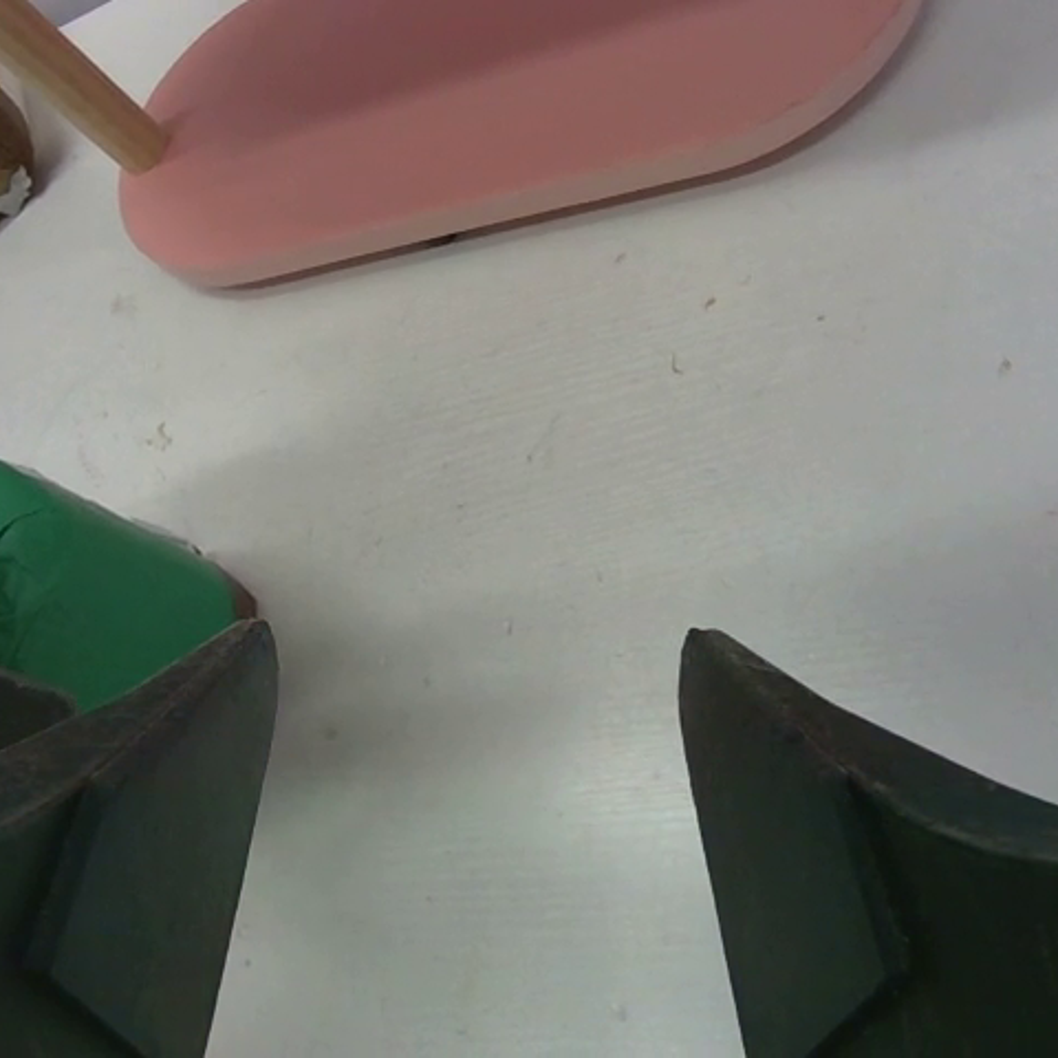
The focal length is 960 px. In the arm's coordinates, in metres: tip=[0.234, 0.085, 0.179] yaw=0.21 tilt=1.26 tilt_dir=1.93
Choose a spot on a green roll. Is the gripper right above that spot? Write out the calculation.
Green roll: pixel (49, 589)
Spot straight below the gripper: (720, 769)
Error right in the picture ≈ -0.182 m
Error up in the picture ≈ 0.051 m
Picture right, in the arm's axes = (cos(yaw), sin(yaw)) = (cos(0.21), sin(0.21)) = (0.978, 0.208)
Picture up, in the arm's axes = (-sin(yaw), cos(yaw)) = (-0.208, 0.978)
Move = error right × picture right + error up × picture up = -0.182 × (0.978, 0.208) + 0.051 × (-0.208, 0.978) = (-0.189, 0.012) m
Goal = tip + move = (0.234, 0.085) + (-0.189, 0.012) = (0.045, 0.097) m
Length of the move = √((-0.189)² + 0.012²) = 0.189 m
Lined up (within 0.02 m)? 0.189 ≥ 0.02, so no
